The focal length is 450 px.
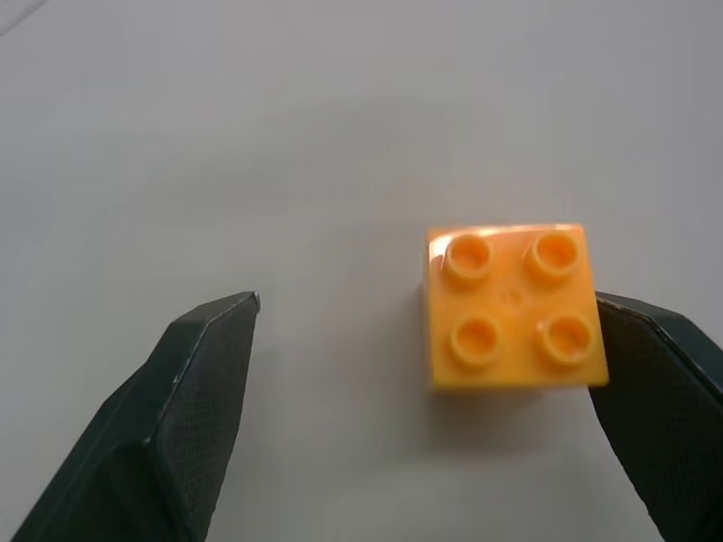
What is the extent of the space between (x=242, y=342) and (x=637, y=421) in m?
0.073

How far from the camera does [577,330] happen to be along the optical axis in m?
0.081

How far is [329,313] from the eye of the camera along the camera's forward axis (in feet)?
0.365

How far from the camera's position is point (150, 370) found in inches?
2.53

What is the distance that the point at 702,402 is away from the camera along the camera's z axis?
0.061m

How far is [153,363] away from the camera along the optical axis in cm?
6.6

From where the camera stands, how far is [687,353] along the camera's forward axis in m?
0.065

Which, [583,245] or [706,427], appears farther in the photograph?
[583,245]

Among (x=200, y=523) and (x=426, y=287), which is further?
(x=426, y=287)

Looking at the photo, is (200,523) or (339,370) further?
(339,370)

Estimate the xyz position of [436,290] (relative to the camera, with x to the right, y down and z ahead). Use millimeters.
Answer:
(14, 3, 87)

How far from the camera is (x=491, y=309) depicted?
84mm

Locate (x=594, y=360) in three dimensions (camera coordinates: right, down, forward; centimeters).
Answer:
(4.1, 1.6, 7.9)

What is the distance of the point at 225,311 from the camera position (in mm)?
80

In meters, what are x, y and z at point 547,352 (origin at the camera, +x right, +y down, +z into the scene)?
(0.033, 0.014, 0.079)

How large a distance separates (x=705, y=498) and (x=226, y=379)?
7.5cm

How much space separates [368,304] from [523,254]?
4.0 cm

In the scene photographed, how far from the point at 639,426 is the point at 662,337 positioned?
0.64 inches

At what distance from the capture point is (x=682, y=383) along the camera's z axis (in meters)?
0.064

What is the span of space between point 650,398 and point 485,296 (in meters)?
0.031
